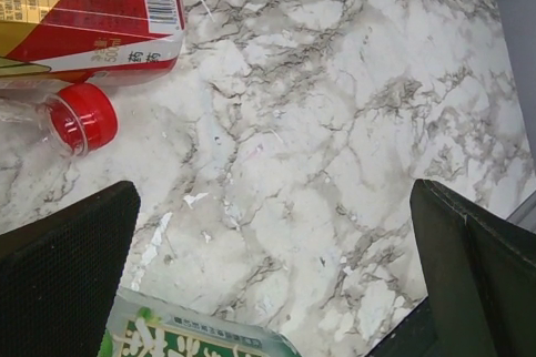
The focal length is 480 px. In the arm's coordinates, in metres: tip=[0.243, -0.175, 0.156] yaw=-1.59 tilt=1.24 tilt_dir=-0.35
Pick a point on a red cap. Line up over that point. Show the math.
Red cap: pixel (84, 97)
Going straight down, the gripper lands at: (81, 211)
Gap right in the picture ≈ -0.021 m
Gap up in the picture ≈ 0.049 m
Picture right, in the arm's axes = (cos(yaw), sin(yaw)) = (cos(-1.59), sin(-1.59)) = (-0.019, -1.000)
Picture up, in the arm's axes = (-sin(yaw), cos(yaw)) = (1.000, -0.019)
Move = gap right · picture right + gap up · picture up = -0.021 · (-0.019, -1.000) + 0.049 · (1.000, -0.019) = (0.049, 0.020) m
Target = tip + move = (0.243, -0.175) + (0.049, 0.020) = (0.292, -0.155) m
Distance to move = √(0.049² + 0.020²) = 0.053 m
Already lined up (within 0.02 m)? 0.053 ≥ 0.02, so no
